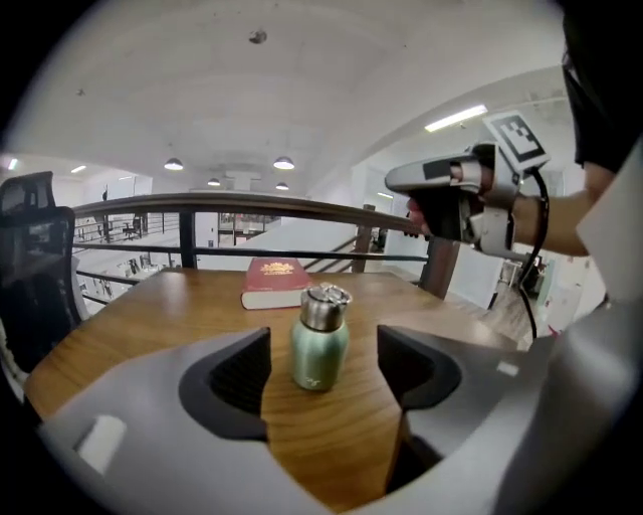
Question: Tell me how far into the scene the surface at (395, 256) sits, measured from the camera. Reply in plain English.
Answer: That's 83.8 cm.

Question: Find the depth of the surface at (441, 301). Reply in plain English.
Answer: The camera is 42.7 cm from the surface at (441, 301).

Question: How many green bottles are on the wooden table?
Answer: One

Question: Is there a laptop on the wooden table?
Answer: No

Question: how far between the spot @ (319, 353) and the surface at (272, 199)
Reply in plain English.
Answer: It's about 54.3 cm.

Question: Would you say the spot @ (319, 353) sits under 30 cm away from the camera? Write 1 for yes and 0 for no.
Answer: 1

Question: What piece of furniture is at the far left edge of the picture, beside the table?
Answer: A black office chair

